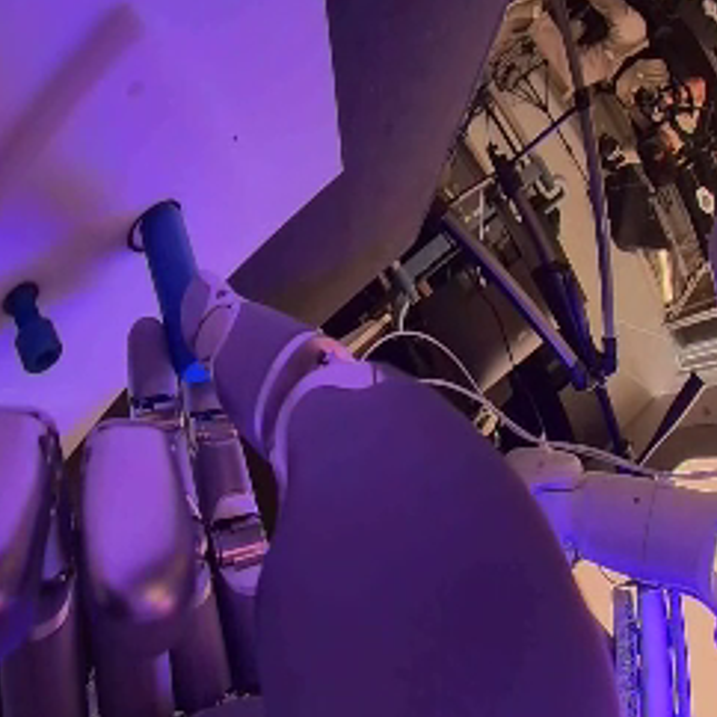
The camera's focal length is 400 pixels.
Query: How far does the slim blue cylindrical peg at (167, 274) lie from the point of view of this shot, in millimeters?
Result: 119 mm
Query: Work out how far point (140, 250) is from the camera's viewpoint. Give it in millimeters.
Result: 137 mm
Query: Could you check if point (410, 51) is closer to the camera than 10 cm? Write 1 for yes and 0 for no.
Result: 0
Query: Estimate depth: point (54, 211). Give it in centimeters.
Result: 8.9 cm
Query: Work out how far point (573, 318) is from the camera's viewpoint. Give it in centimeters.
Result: 64.1 cm
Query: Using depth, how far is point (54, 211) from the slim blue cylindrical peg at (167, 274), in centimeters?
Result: 3.9 cm
